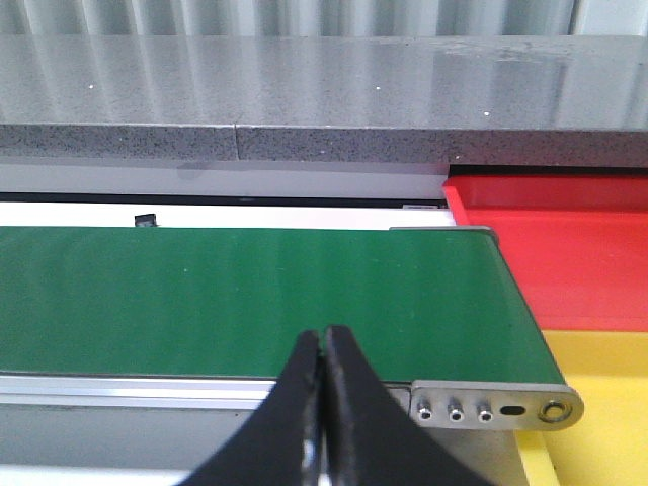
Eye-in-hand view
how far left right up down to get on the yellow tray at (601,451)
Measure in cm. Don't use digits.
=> Right fifteen centimetres, then down fourteen centimetres.
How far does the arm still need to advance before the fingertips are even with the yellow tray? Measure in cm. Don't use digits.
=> Twelve centimetres.
